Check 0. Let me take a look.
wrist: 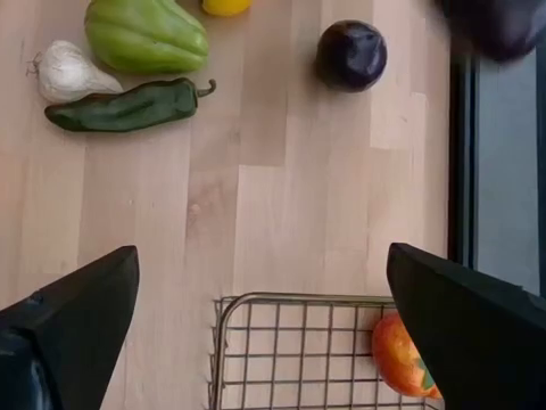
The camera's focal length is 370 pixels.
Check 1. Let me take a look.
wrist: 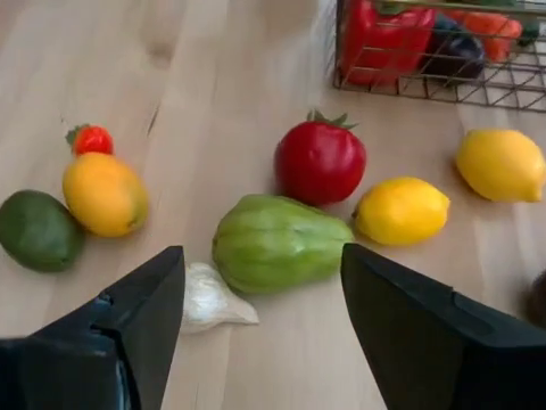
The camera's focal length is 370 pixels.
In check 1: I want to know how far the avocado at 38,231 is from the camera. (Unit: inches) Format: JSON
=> {"result_in": 10.2}
